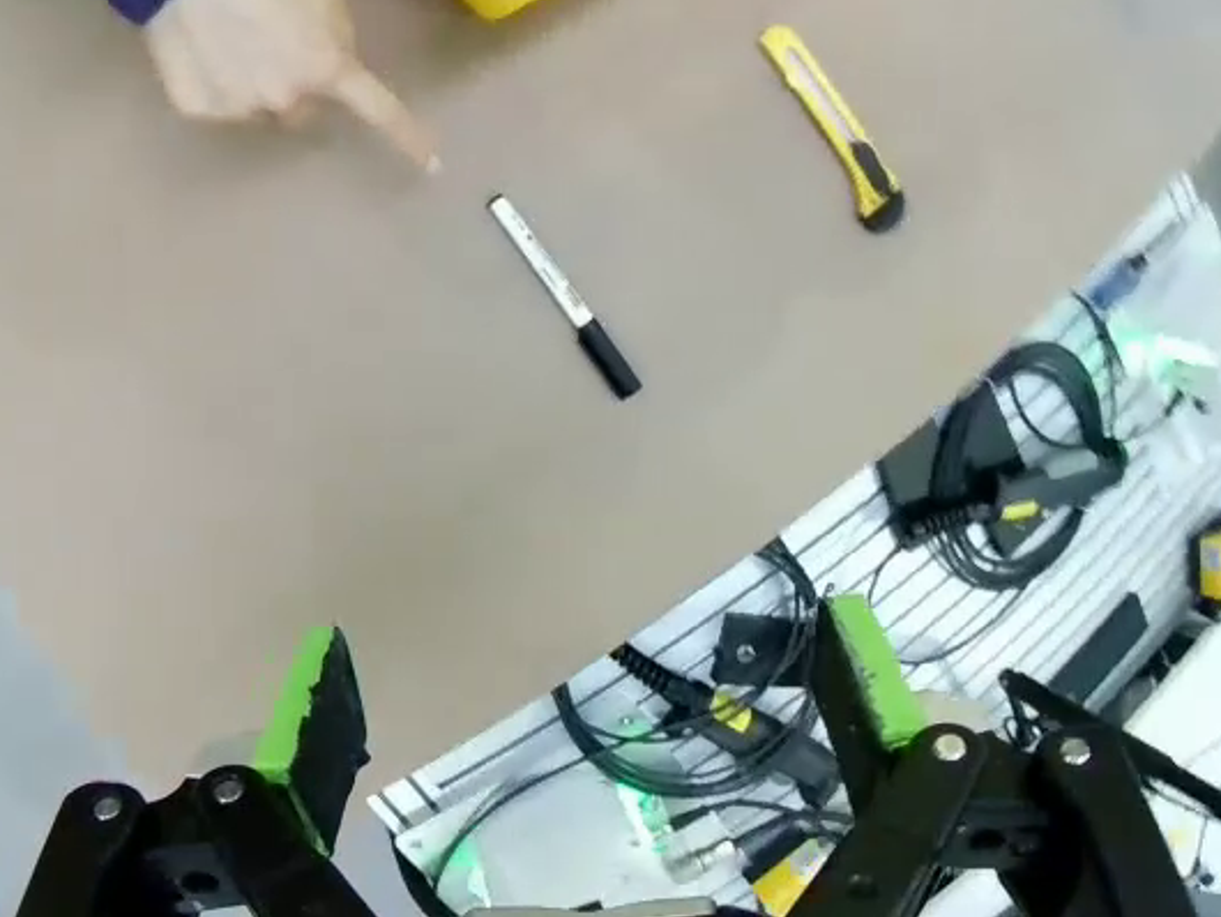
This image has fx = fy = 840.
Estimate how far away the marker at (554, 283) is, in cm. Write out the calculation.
Real span ≈ 13.7 cm
Edges: (494, 196), (632, 395)
Apparent span = √((632 - 494)² + (395 - 196)²) = 242 px
Distance from the camera = focal length · real span / apparent span = 840 · 13.7 / 242 = 47.6 cm
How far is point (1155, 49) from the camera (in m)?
0.53
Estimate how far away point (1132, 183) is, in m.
0.53
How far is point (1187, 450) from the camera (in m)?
0.70
